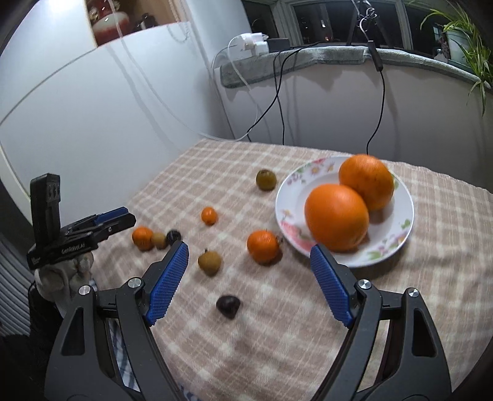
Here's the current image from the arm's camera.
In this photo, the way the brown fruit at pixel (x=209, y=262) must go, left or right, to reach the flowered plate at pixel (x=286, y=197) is right.
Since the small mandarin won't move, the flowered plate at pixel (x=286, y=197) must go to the left in the image to meet it.
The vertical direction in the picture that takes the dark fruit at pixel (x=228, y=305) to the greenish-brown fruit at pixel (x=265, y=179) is up.
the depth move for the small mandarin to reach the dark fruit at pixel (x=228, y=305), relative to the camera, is closer
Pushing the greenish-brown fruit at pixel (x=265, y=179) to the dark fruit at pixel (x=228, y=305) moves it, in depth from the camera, closer
